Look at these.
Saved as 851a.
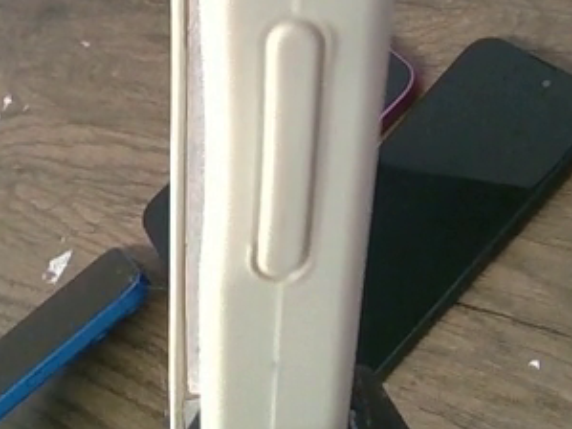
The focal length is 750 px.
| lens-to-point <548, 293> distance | 26.2 cm |
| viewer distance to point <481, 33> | 32.5 cm |
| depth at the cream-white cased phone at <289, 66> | 4.6 cm |
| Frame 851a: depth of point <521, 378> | 25.6 cm |
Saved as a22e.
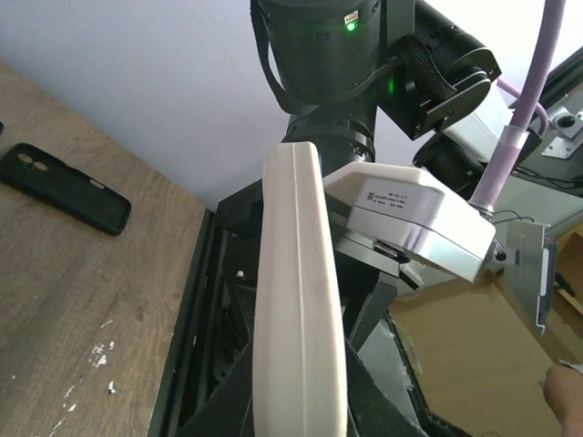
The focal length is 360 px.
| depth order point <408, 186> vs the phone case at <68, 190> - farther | the phone case at <68, 190> |
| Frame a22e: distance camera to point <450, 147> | 45.2 cm |
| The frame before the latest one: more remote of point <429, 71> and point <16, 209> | point <16, 209> |
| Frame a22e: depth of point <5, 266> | 33.4 cm |
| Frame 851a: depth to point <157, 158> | 40.6 cm |
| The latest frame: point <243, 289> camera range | 19.2 cm |
